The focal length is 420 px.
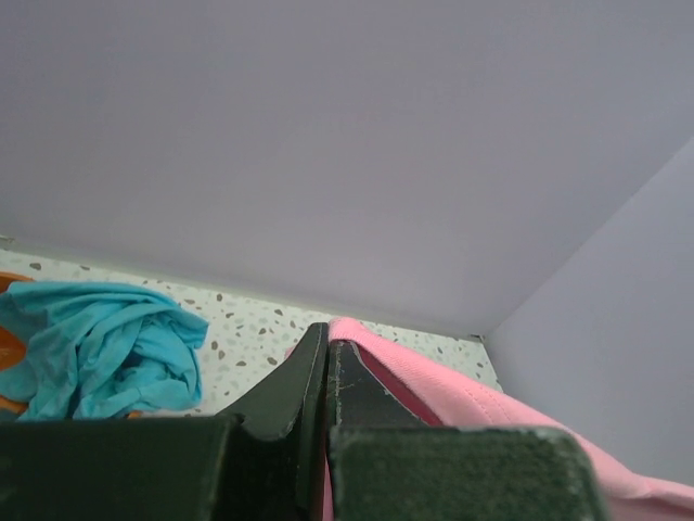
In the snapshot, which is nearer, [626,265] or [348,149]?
[348,149]

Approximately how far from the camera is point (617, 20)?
646 millimetres

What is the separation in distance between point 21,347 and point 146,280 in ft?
0.836

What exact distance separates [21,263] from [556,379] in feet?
3.679

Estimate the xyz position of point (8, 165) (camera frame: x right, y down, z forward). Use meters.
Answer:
(-0.549, -0.156, 0.663)

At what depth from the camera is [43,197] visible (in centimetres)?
70.7

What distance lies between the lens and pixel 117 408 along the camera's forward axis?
0.467 m

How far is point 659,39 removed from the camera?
67.6 centimetres

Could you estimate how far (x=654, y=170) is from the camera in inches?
34.24

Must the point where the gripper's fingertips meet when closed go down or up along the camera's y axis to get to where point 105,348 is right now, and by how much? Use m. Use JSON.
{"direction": "down", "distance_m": 0.076}

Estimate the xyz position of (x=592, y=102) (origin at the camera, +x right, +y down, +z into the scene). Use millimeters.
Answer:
(421, -285, 738)

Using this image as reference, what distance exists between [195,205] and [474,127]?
516mm

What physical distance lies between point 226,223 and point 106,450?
0.804 meters

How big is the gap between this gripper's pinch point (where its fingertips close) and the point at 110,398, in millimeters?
439

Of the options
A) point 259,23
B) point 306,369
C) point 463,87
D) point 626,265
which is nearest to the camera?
point 306,369

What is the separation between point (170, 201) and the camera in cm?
74.9

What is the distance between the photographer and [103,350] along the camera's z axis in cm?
49.4

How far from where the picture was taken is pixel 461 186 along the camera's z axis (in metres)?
0.823

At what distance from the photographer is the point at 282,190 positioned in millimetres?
769

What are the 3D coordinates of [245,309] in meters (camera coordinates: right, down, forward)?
(-0.226, 0.095, 0.880)

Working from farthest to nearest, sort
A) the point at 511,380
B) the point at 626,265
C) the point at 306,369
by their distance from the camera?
1. the point at 511,380
2. the point at 626,265
3. the point at 306,369

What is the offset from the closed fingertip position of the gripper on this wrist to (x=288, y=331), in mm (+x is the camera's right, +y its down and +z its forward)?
(-129, 118, 744)

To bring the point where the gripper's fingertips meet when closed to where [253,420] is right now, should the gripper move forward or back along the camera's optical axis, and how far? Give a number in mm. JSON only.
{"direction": "back", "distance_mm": 77}

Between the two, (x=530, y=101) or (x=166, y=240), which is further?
(x=166, y=240)

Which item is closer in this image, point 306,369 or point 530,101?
point 306,369

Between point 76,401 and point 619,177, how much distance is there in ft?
3.332

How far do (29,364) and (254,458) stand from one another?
0.691m
